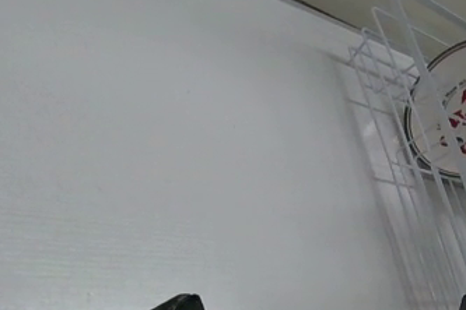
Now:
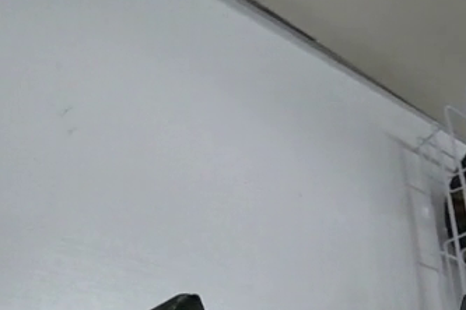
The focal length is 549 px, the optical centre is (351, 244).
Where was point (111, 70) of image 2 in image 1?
out of view
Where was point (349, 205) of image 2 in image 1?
[289, 129]
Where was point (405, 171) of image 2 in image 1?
[342, 86]
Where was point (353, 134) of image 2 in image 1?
[280, 55]
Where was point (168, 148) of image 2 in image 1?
[76, 93]
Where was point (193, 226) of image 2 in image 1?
[122, 174]
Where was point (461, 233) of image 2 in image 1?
[411, 140]
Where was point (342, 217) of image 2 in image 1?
[284, 142]
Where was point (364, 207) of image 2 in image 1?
[306, 129]
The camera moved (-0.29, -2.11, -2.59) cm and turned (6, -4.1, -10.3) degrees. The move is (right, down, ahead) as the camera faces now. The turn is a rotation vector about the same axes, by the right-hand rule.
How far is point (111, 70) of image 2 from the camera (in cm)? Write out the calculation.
Same point in image 1: out of view, so can't triangulate
Depth by eye ≈ 43.7 cm
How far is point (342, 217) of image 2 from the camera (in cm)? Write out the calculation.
Same point in image 1: (284, 142)
Lens distortion: small
Without the rotation = (284, 142) rotated by (-6, 4.1, 10.3) degrees = (338, 194)
Shift in y = 194 − 217 = -23 px
Pixels from centre = 194 − 244 = -50 px
Depth = (focal length × move down − pixels from centre × move ahead) ÷ shift = (549 × (-2.11) − (-50) × (-2.59)) ÷ (-23) = (-1158.39 − 129.5) ÷ (-23) = -1287.89 ÷ (-23) = 56.0 cm
